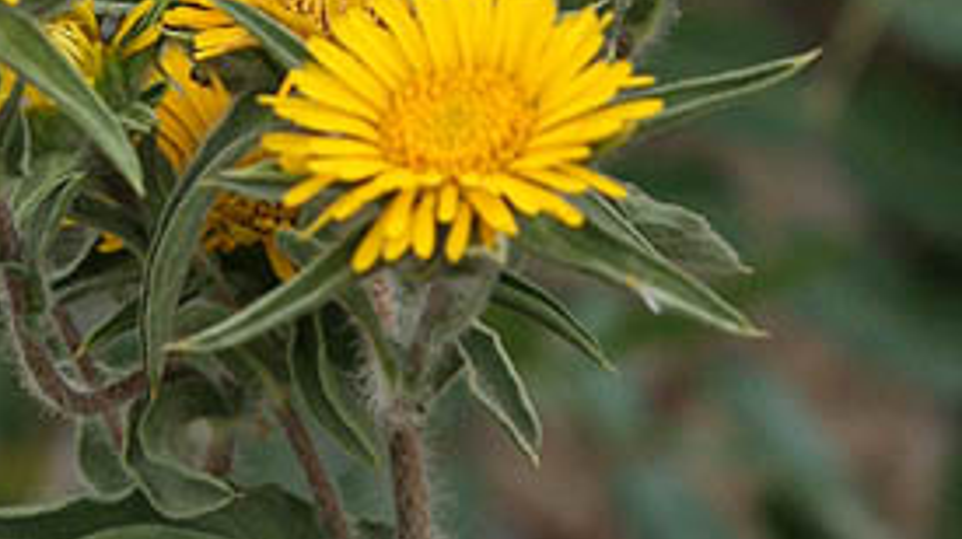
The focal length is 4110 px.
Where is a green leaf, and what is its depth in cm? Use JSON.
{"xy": [145, 533], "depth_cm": 39.7}
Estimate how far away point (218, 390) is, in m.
0.407
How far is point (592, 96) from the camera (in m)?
0.365
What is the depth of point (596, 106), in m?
0.368
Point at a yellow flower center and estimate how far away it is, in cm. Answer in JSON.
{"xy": [460, 124], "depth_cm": 35.8}
